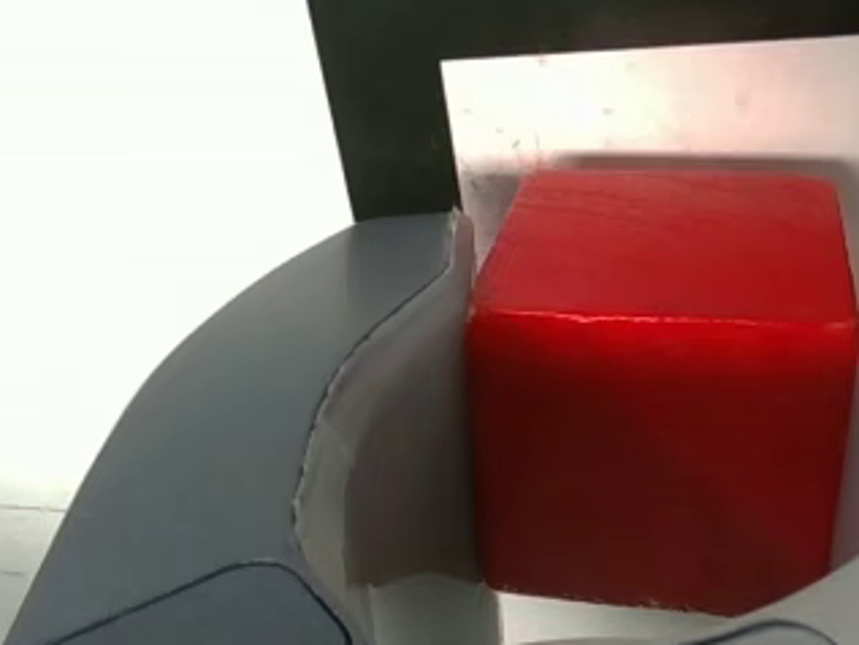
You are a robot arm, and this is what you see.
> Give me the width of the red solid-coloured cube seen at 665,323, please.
40 millimeters
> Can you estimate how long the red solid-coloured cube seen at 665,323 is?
57 millimeters
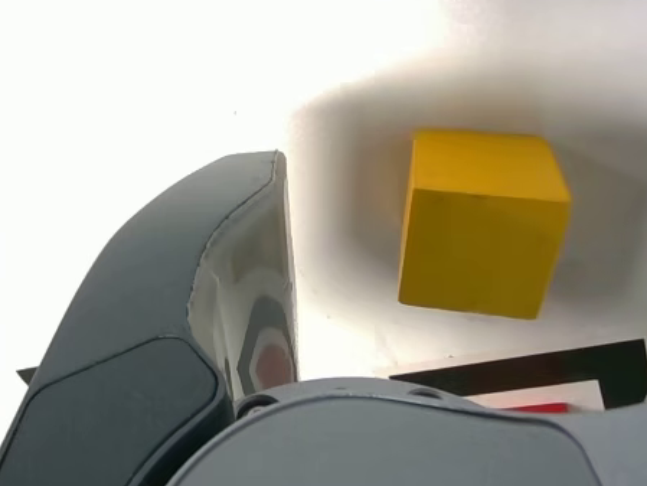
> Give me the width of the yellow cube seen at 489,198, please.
40 millimeters
